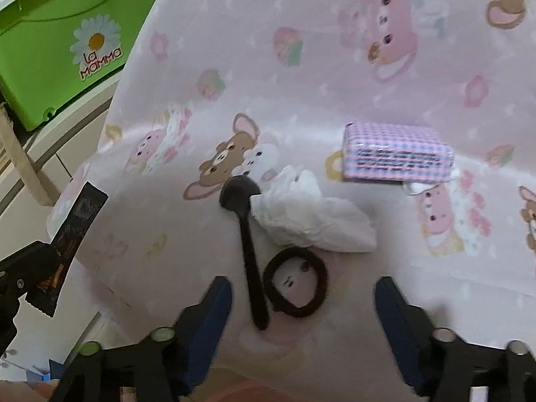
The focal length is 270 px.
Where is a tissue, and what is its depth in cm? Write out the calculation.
Position in the image: (295, 214)
Endpoints: (268, 188), (353, 252)
Span in the image = √((353 − 268)² + (252 − 188)²) = 106 px
Real span ≈ 6.7 cm
Depth = focal length × real span / span in the image = 270 × 6.7 / 106 = 17.1 cm
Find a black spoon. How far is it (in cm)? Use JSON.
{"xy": [236, 192], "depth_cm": 18.6}
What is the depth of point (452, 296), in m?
0.132
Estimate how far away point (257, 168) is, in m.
0.208
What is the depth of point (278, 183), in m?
0.182
